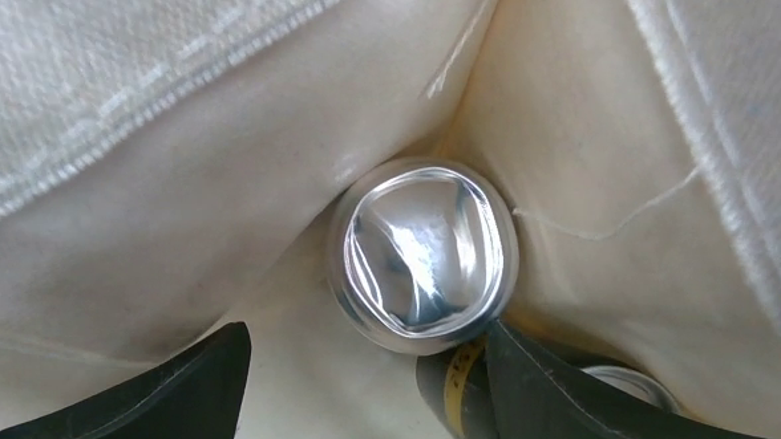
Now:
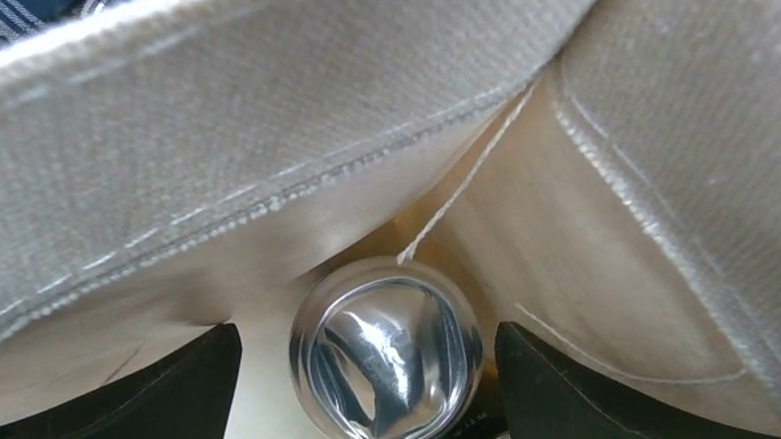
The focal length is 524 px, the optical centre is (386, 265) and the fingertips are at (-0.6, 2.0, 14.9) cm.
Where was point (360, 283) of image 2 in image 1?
[391, 176]
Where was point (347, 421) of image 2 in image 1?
[387, 313]
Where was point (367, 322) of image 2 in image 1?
[402, 211]
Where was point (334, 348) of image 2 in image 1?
[369, 239]
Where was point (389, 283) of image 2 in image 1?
[421, 175]
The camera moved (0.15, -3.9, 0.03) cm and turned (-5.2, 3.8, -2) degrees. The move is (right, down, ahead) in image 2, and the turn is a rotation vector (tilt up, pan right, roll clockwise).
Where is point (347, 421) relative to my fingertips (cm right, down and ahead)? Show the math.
In image 1: (387, 313)
Lens distortion: small
With the camera's turn undone = (387, 313) rotated by (5.2, -3.8, 2) degrees = (351, 265)
Shift in y = 265 − 421 = -156 px
Pixels from centre = 265 − 265 = 0 px
Depth = (focal length × move down − pixels from centre × move ahead) ÷ shift = (524 × (-3.9) − 0 × 0.03) ÷ (-156) = (-2043.6 − 0) ÷ (-156) = -2043.6 ÷ (-156) = 13.1 cm
Right of the camera = (x − centre x) × depth ÷ focal length = (347 − 386) × 13.1 ÷ 524 = -1.0 cm
Down from the camera = (y − centre y) × depth ÷ focal length = (421 − 265) × 13.1 ÷ 524 = 3.9 cm
From the fingertips = (right, down, depth) − fingertips = (-1.0, 3.9, 13.1) − (-0.6, 2.0, 14.9) = (-0.4, 1.9, -1.8) cm
Would the fingertips close on that exact spot? maybe
